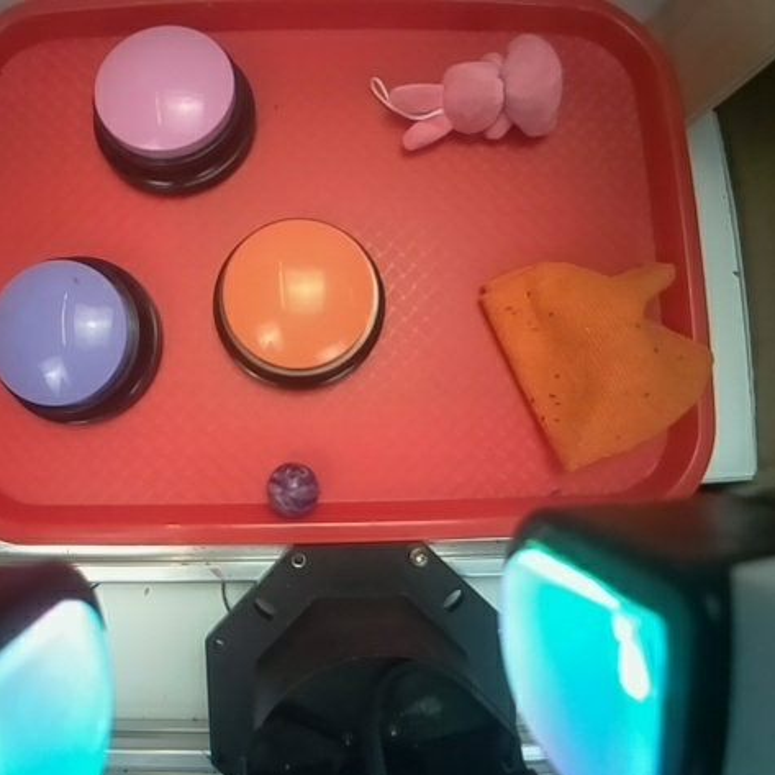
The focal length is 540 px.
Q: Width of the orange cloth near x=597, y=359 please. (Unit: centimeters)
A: 7.7 cm wide.
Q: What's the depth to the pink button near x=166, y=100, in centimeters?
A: I'd estimate 25.9 cm.
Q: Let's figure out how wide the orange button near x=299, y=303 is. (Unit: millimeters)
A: Roughly 77 mm.
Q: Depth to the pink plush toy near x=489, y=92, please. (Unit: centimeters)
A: Estimated at 25.8 cm.
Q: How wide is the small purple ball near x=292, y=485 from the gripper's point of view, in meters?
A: Looks like 0.025 m.
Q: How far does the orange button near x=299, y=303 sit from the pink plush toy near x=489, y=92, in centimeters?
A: It comes to 14.2 cm.
